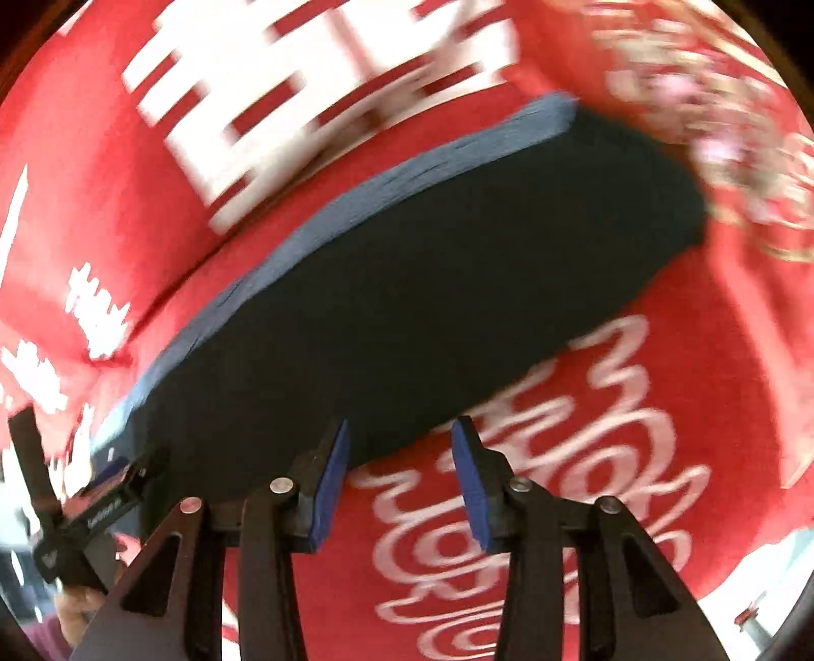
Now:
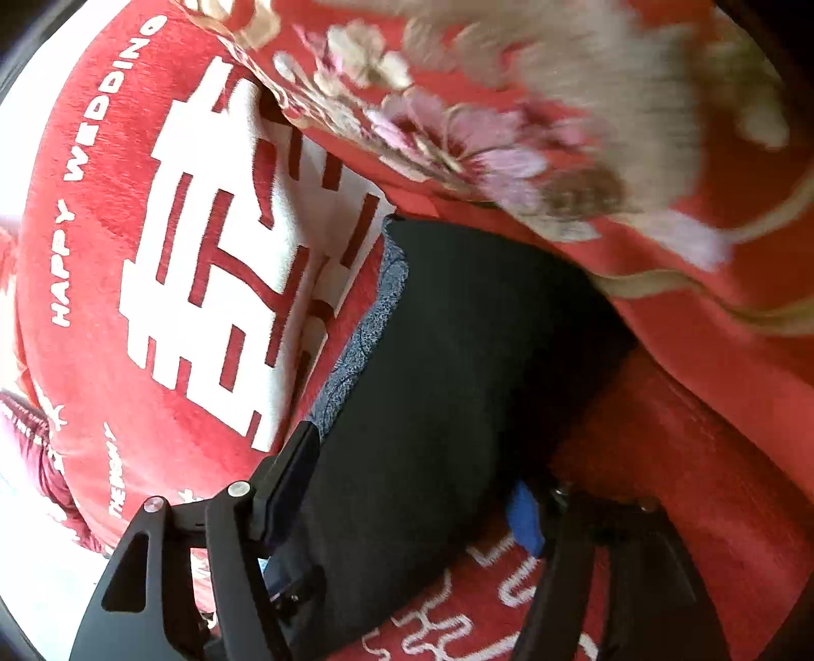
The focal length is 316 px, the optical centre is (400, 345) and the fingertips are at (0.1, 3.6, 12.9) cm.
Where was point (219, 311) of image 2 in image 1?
[289, 55]
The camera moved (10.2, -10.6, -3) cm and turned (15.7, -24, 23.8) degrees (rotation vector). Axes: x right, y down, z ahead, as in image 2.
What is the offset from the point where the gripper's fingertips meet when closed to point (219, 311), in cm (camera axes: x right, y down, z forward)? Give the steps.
In image 1: (289, 55)
Lens distortion: too large to triangulate
Depth by eye: about 28.4 cm
Right of the camera: about -18.6 cm
Down from the camera: about -3.5 cm
From the fingertips = (right, down, depth) - fingertips = (-18.6, -3.5, 28.4) - (0.1, 3.6, 12.9) = (-18.7, -7.1, 15.5) cm
If I closed now, would that point be between the fingertips? no
